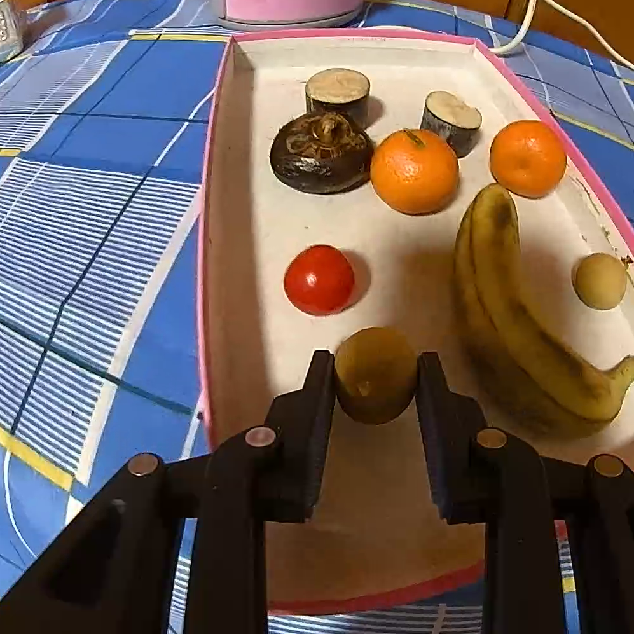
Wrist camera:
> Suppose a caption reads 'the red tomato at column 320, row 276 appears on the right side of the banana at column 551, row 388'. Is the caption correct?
No.
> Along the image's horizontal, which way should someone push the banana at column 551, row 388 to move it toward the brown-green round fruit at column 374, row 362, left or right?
Left.
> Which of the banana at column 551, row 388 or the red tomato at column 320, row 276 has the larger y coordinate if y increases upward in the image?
The red tomato.
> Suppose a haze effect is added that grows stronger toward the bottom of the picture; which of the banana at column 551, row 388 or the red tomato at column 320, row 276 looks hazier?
The banana.
